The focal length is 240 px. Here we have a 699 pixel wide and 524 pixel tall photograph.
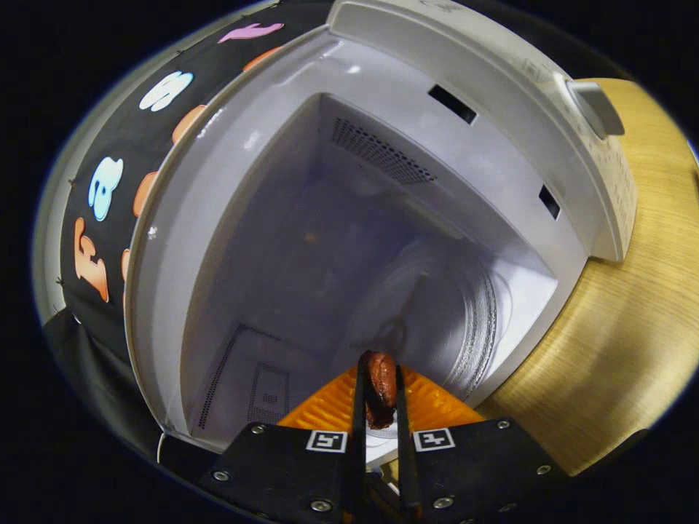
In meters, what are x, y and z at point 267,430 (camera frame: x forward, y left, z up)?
(0.058, 0.031, -0.065)

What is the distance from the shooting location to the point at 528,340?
0.409 ft

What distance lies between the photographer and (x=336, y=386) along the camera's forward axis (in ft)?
0.343

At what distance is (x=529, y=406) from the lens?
10.9cm

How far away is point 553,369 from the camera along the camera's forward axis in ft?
0.370

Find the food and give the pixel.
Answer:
(381,386)

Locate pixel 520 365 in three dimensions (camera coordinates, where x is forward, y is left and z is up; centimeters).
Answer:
(13.9, -13.6, -9.6)

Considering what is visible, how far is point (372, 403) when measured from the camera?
101mm

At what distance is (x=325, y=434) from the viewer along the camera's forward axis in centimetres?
5.9

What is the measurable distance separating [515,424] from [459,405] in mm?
32

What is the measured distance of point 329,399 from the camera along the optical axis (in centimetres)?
9.1

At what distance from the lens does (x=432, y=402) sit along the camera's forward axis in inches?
3.30

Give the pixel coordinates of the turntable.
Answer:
(455, 305)
